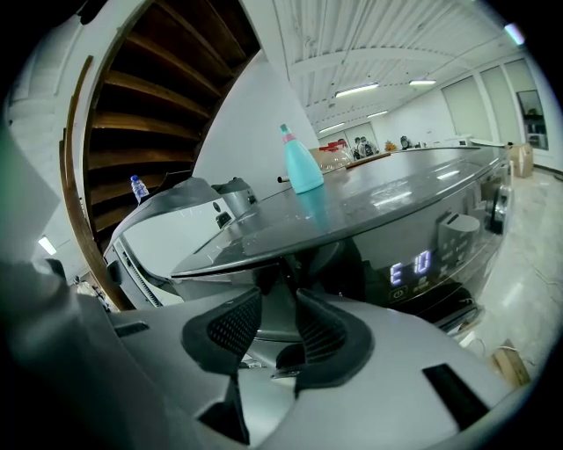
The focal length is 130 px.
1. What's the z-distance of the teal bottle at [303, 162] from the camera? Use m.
0.301 m
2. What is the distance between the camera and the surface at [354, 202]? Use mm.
118 mm
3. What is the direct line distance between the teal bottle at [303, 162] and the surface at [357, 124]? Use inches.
223.2 in
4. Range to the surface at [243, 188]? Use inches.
47.4 in
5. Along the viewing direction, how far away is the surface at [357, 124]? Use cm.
385.7 cm
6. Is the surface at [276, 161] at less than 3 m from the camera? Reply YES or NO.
YES
